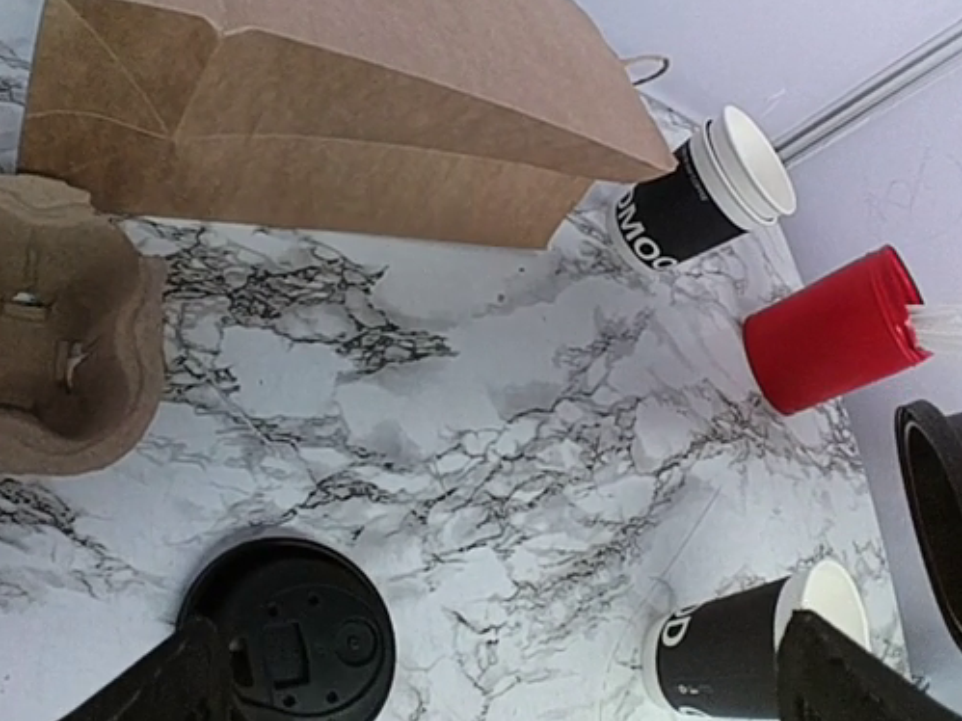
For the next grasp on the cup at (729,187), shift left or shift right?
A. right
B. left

A

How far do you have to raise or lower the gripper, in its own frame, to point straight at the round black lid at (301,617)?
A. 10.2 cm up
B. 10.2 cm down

B

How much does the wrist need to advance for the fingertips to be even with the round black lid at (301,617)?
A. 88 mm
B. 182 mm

A

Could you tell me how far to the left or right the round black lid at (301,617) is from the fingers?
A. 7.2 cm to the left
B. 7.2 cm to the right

A

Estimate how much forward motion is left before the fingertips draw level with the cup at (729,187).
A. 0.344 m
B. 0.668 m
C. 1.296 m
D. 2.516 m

A

